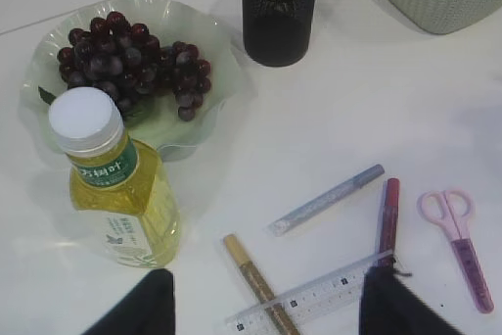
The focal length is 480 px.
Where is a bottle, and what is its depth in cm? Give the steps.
Position in the image: (119, 190)
Edges: (71, 193), (160, 162)
Size in pixels = sqrt((160 - 71)**2 + (193 - 162)**2) = 94 px
Real size ~ 6.5 cm
Depth = focal length * real size / size in pixels = 480 * 6.5 / 94 = 33.2 cm
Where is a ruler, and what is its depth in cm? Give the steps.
Position in the image: (331, 292)
Edges: (304, 283), (319, 316)
Size in pixels = sqrt((319 - 304)**2 + (316 - 283)**2) = 36 px
Real size ~ 3.1 cm
Depth = focal length * real size / size in pixels = 480 * 3.1 / 36 = 41.3 cm
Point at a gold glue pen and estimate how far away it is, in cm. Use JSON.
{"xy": [276, 312], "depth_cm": 42.3}
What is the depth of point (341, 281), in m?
0.443
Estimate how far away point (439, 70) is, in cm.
56.3
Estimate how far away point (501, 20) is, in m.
0.600
